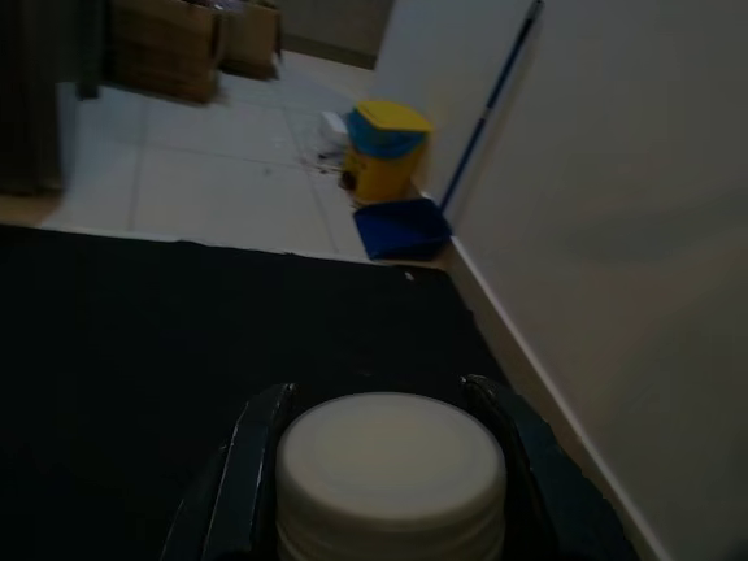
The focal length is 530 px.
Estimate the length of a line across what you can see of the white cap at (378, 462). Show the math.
Real size ≈ 3.3 cm
Edges: (278, 462), (503, 462)
Size in the image = 503 - 278 = 225 px
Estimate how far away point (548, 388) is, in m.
1.098
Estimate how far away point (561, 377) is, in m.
1.083
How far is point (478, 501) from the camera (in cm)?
6.9
